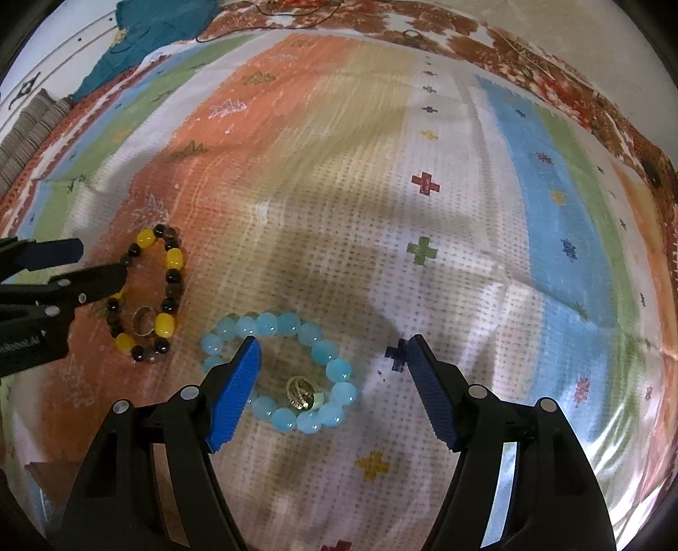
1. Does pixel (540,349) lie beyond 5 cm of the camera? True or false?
true
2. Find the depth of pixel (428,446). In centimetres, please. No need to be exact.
10 cm
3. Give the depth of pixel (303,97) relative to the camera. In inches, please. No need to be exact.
8 in
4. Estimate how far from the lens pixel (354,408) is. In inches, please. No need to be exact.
4 in
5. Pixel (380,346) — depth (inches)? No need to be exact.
5 in
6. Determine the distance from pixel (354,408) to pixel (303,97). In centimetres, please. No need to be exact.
26 cm
